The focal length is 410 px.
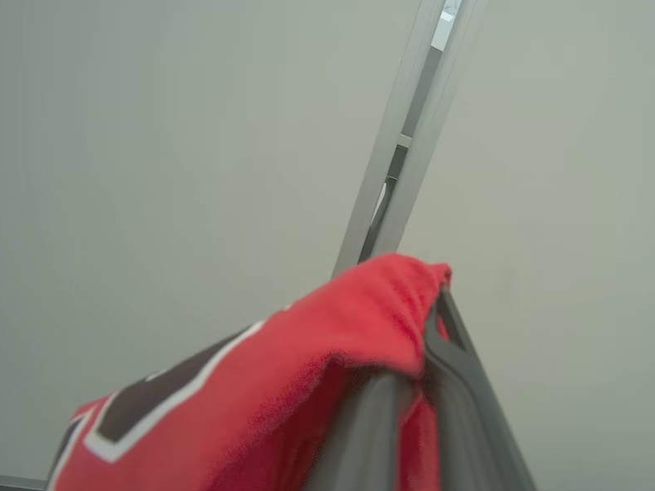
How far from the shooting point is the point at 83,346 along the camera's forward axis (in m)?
0.644

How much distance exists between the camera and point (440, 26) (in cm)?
56.9

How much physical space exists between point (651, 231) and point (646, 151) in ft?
0.519

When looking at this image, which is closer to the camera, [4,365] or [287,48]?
[287,48]

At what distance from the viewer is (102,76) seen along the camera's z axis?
21.82 inches

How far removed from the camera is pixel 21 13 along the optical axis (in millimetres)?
528

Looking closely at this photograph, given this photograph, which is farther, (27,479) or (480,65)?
(27,479)

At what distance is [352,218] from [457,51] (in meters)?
0.292

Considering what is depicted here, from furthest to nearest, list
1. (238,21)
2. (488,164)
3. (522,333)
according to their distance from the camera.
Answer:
(522,333) > (488,164) > (238,21)

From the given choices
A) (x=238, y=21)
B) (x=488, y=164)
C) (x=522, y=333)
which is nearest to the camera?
(x=238, y=21)

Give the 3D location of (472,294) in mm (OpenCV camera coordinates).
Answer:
(254, 86, 680)

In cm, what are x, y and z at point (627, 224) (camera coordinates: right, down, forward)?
(55.9, -4.0, 67.1)

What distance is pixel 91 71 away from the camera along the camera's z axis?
552 mm

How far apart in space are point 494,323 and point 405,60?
47.0 centimetres

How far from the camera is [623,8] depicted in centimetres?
57.4

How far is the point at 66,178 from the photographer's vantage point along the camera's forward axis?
584 mm

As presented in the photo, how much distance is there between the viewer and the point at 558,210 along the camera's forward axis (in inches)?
25.71

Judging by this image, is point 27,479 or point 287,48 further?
point 27,479

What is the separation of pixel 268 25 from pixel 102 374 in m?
0.552

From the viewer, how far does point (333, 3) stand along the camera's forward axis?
0.550 meters

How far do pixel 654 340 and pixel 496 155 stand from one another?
0.566 meters

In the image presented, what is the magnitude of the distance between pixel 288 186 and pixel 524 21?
0.433 metres

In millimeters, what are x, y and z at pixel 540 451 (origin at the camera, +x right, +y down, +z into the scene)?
(454, 447, 792)
